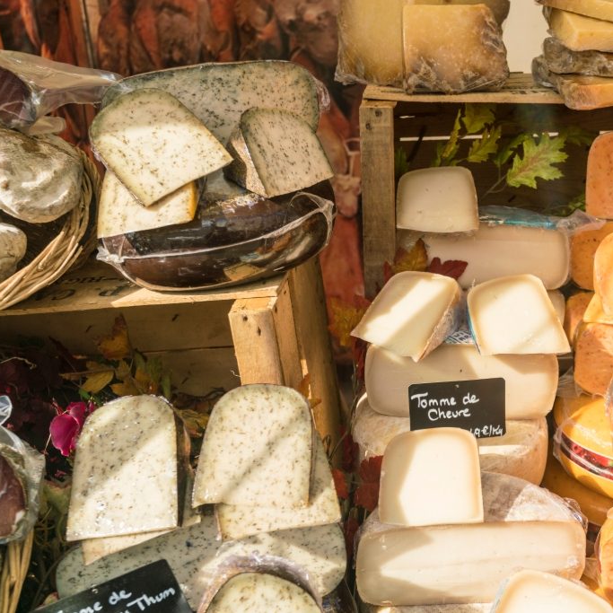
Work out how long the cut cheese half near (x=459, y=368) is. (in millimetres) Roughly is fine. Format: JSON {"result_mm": 213}
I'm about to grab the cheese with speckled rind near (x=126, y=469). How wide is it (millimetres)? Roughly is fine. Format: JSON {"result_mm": 130}
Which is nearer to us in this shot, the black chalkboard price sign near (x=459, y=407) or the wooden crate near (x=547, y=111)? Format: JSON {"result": "black chalkboard price sign"}
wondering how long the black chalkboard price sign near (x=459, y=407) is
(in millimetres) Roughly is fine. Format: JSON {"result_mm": 100}
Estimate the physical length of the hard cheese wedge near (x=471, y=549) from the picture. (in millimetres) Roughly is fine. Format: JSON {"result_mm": 220}
